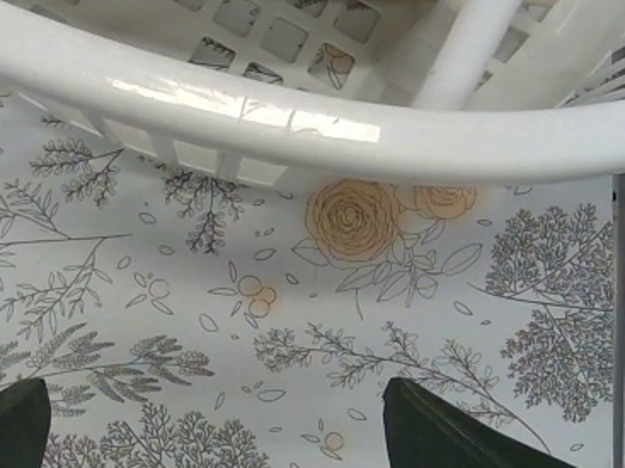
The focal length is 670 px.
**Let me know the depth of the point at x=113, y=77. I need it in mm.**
Around 111 mm.

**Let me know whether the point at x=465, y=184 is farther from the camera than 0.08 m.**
Yes.

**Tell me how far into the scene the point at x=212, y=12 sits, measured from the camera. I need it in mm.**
Around 280 mm.

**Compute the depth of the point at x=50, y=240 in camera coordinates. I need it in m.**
Around 0.260 m.

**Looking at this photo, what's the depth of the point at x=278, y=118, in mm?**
Around 115 mm.

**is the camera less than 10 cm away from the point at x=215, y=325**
No.

